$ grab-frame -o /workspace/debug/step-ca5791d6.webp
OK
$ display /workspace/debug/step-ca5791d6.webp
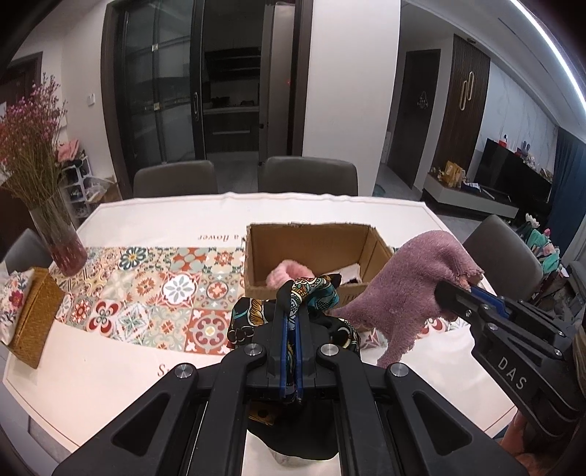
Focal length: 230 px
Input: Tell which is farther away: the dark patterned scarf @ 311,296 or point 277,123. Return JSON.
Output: {"estimate": "point 277,123"}
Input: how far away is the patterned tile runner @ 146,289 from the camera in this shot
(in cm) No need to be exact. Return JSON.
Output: {"estimate_cm": 45}
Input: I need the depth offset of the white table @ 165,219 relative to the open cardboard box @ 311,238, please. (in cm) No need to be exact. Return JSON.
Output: {"estimate_cm": 24}
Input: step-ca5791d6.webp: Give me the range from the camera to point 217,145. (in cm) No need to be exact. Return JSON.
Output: {"estimate_cm": 320}
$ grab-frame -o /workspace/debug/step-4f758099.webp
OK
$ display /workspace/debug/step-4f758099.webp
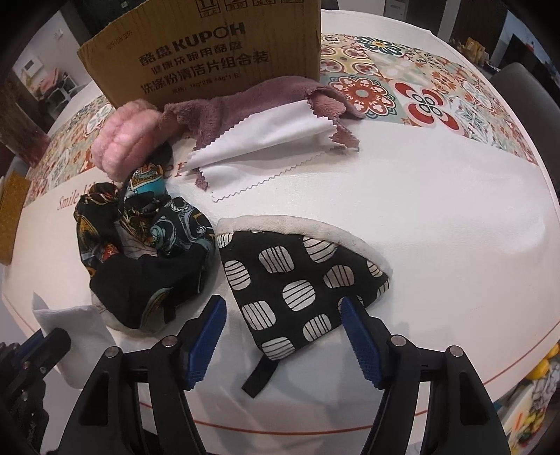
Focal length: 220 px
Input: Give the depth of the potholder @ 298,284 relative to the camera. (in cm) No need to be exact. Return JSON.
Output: {"estimate_cm": 11}
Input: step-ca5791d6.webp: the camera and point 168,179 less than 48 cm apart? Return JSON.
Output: {"estimate": false}
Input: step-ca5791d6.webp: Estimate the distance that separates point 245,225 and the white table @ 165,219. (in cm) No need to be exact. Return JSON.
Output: {"estimate_cm": 29}
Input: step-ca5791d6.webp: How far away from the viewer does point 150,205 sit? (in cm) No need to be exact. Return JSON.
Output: {"estimate_cm": 73}
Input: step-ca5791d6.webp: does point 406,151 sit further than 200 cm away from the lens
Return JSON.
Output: {"estimate": true}
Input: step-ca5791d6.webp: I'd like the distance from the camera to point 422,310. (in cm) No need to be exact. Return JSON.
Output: {"estimate_cm": 15}
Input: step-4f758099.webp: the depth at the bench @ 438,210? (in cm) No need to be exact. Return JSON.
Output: {"estimate_cm": 15}
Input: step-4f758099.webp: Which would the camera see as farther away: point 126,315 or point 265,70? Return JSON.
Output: {"estimate": "point 265,70"}
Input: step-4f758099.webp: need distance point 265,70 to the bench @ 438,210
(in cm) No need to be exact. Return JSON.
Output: {"estimate_cm": 20}
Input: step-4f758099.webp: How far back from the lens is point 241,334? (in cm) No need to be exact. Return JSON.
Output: {"estimate_cm": 14}
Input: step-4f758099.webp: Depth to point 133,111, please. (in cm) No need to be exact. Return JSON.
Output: {"estimate_cm": 14}
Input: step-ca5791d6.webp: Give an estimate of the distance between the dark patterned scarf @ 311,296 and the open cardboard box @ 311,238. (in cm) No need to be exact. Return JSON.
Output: {"estimate_cm": 31}
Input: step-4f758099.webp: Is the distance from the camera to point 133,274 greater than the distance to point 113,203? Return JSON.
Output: {"estimate": false}
